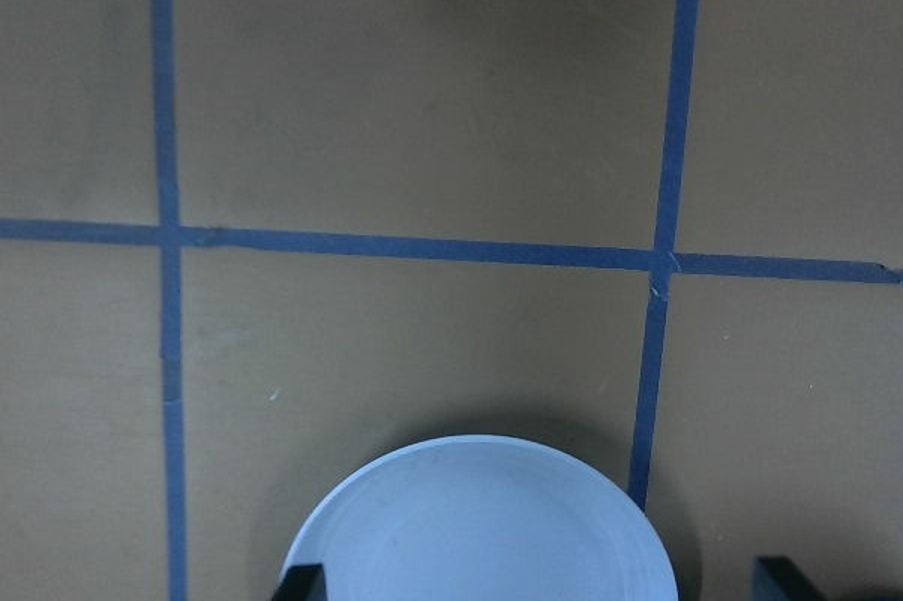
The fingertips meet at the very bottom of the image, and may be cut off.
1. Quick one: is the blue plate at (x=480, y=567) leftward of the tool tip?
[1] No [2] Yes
2
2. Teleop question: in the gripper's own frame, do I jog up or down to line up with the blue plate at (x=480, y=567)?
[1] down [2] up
1
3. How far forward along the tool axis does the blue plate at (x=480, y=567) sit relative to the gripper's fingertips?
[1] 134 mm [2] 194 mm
2
